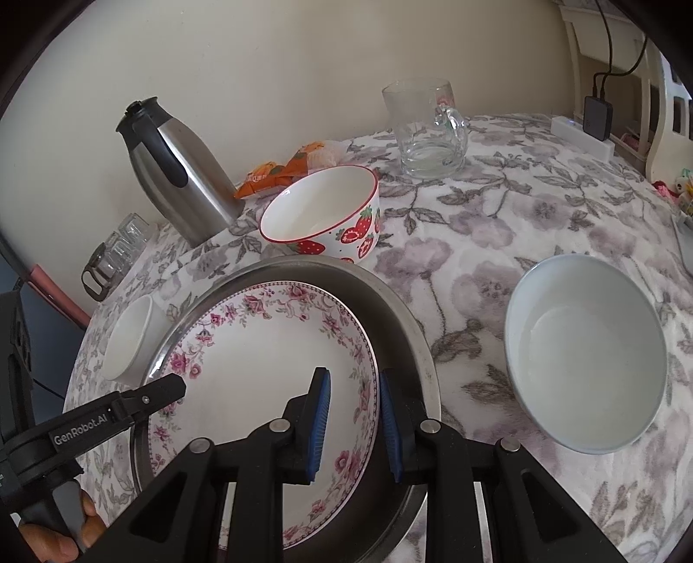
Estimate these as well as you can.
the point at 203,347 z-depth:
19 cm
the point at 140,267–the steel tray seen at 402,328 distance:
64 cm
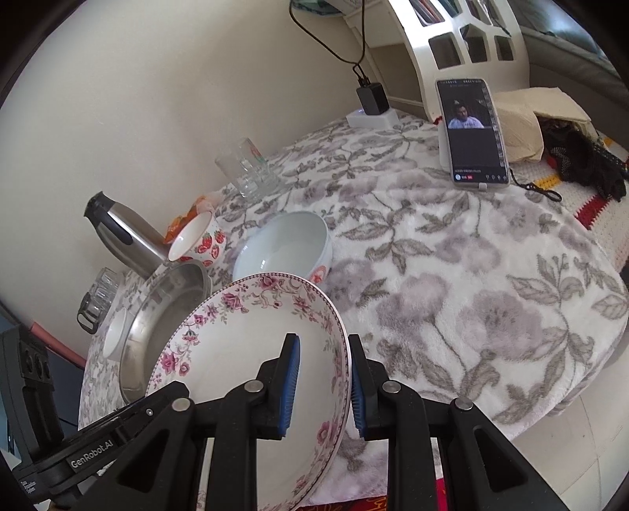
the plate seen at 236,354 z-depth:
17 cm
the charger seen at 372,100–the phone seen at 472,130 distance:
25 cm
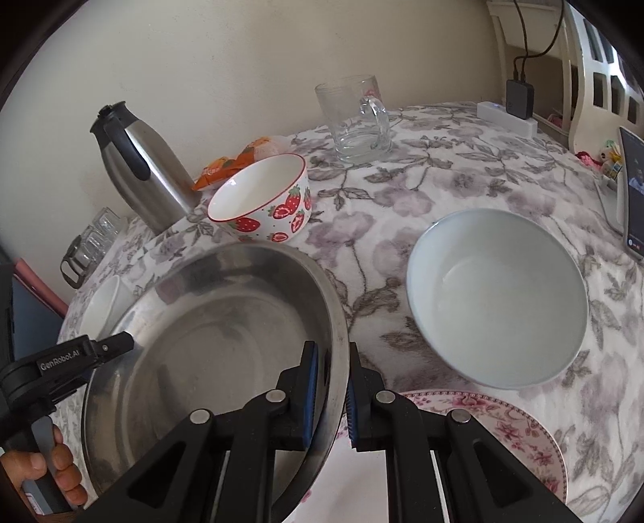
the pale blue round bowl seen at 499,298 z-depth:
14 cm
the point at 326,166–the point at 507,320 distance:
29 cm
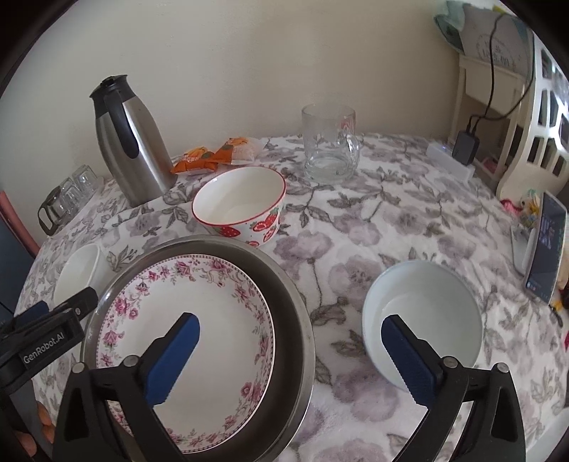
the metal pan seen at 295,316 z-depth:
15 cm
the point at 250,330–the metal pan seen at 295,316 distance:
4 cm
